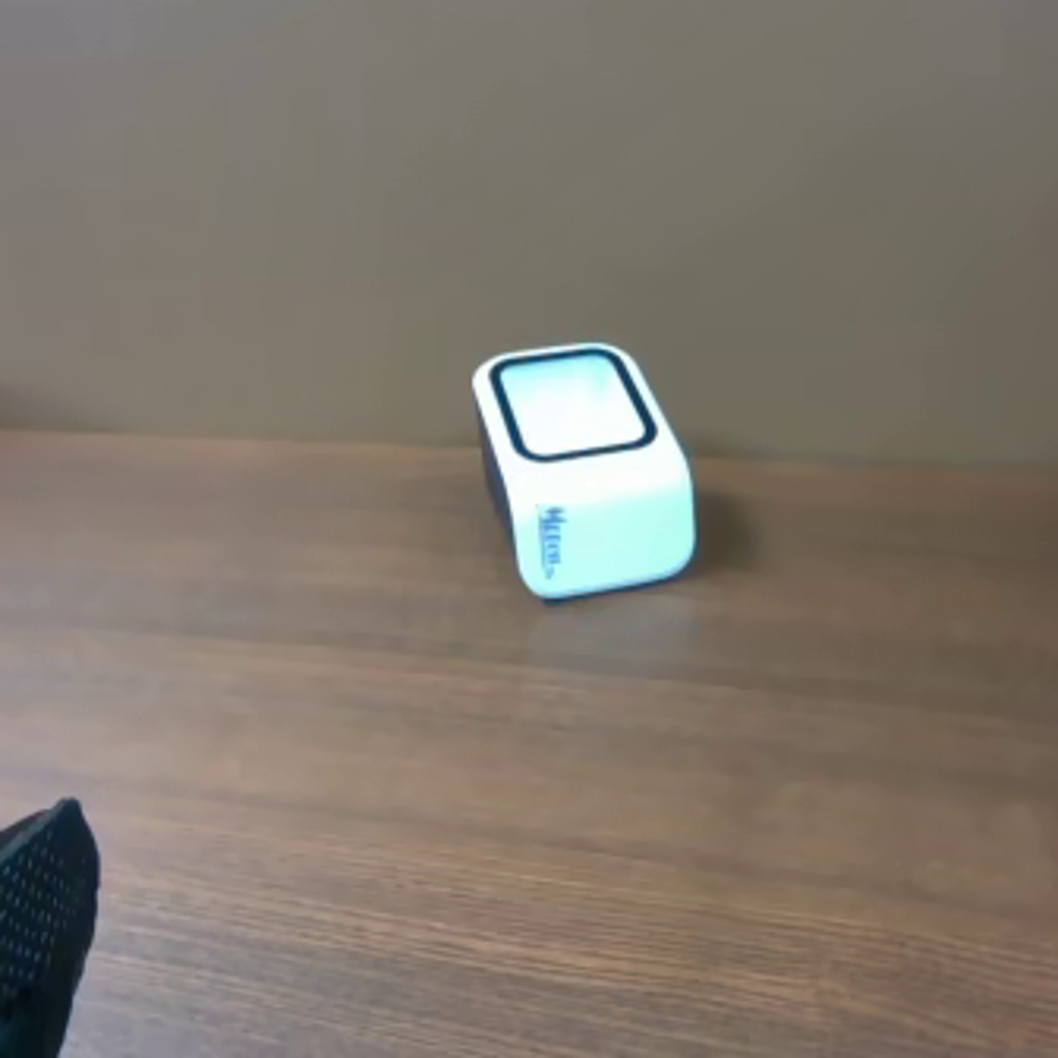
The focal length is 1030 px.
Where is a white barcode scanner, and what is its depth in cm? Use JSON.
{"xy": [587, 464], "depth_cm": 48.6}
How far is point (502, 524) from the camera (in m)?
0.544
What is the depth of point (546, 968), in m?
0.306
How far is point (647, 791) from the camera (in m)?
0.372
